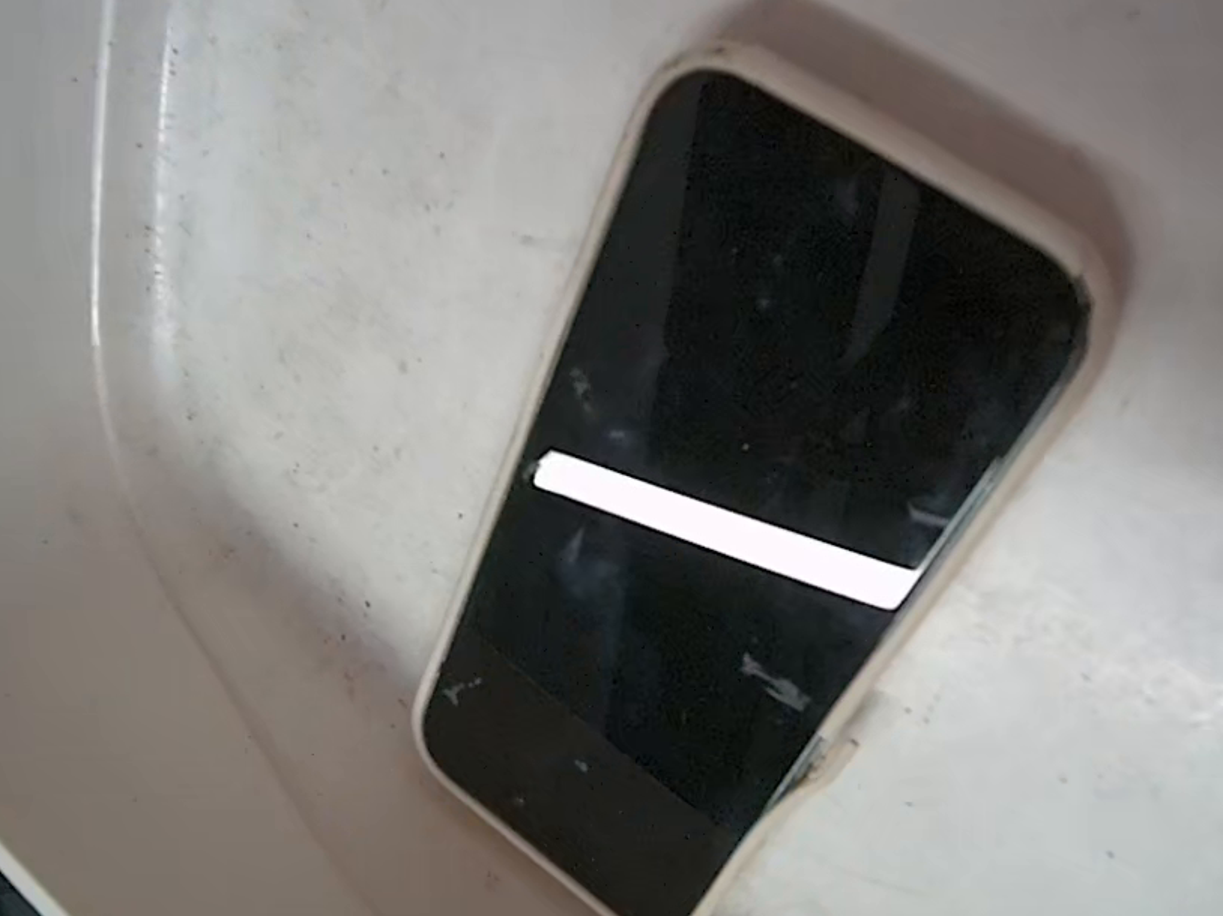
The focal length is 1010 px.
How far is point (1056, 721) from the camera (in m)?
0.168
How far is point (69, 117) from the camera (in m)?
0.218
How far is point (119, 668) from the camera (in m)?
0.229
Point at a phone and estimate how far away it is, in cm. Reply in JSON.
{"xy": [827, 331], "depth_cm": 15.8}
